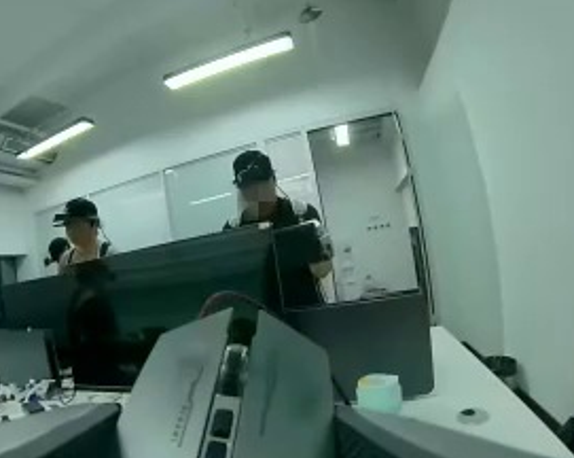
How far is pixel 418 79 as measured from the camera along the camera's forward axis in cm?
286.8

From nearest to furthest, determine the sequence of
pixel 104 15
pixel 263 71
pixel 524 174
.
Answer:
pixel 524 174, pixel 104 15, pixel 263 71

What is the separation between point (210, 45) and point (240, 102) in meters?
0.749

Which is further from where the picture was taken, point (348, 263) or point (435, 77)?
point (348, 263)

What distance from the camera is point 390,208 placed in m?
3.200

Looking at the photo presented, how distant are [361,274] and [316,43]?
2.323 metres

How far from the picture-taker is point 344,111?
2956 millimetres

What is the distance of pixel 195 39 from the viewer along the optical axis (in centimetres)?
293.9

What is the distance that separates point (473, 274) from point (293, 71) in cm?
242.7

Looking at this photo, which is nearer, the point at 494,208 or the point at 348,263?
the point at 494,208

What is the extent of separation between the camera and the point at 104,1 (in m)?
2.160

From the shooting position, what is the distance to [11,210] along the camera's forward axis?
3.501 metres

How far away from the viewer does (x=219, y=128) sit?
10.178ft

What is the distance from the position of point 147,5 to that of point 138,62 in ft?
2.542

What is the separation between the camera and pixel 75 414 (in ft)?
0.230

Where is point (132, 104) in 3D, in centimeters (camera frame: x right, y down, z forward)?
(-168.0, -142.0, 321.6)

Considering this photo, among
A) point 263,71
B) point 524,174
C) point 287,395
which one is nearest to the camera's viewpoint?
point 287,395

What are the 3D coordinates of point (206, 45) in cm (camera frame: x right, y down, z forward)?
(-78.5, -192.9, 305.9)

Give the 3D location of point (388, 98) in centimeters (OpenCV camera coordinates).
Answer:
(95.7, -120.7, 289.6)

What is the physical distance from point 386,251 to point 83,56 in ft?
11.922

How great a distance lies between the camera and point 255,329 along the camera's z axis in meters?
0.118

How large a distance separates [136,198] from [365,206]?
7.918ft
